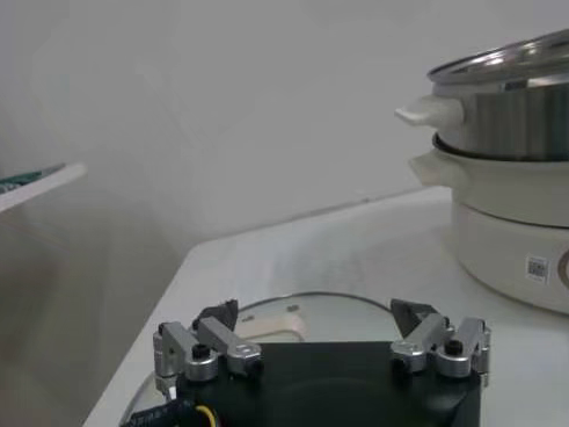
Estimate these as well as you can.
What is the depth value of point [106, 205] (mm)? Number only.
749

How far away does point [165, 272] sit from the point where this was shot (mm)? Number only.
788

I'm wondering how far point [381, 312] is from point [165, 272]. Measure in mm. Number only.
521

